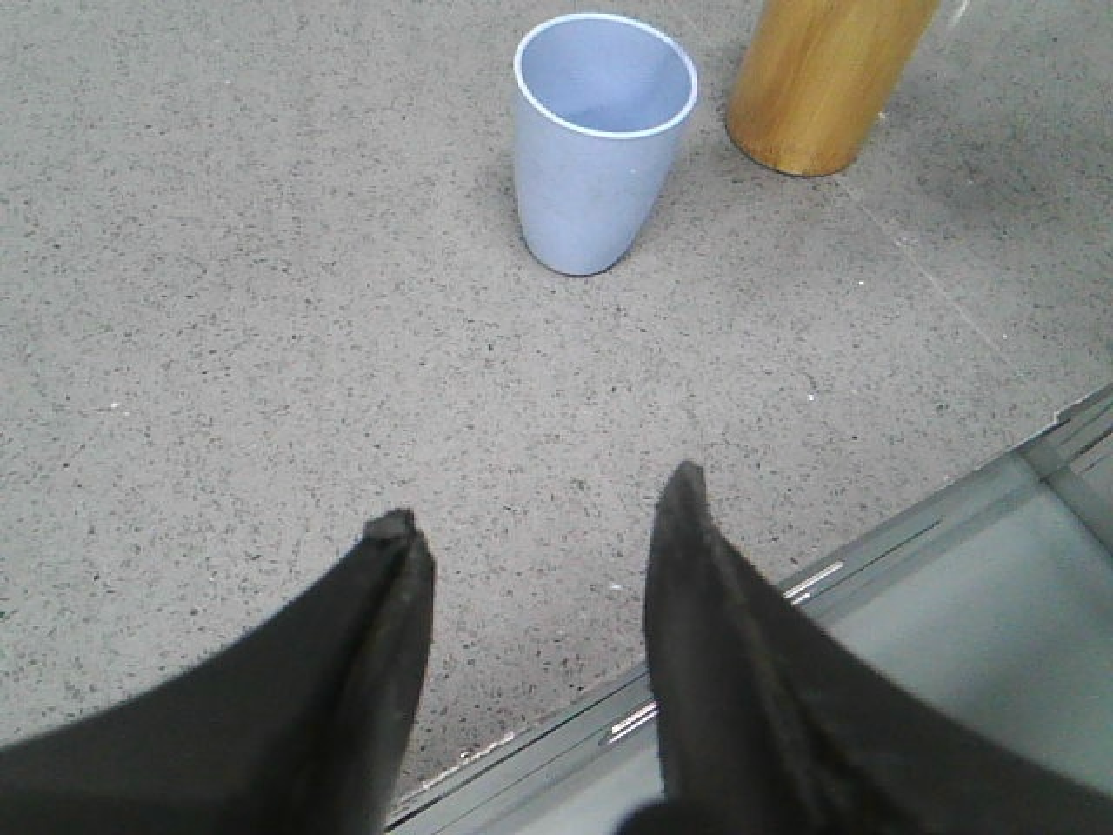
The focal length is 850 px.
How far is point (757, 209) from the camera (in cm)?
47.6
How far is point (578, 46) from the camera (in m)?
0.386
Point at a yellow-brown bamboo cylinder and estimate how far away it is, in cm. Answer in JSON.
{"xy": [825, 61], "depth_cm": 42.9}
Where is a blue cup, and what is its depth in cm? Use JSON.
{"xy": [609, 86], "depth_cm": 40.4}
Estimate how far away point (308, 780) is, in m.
0.071
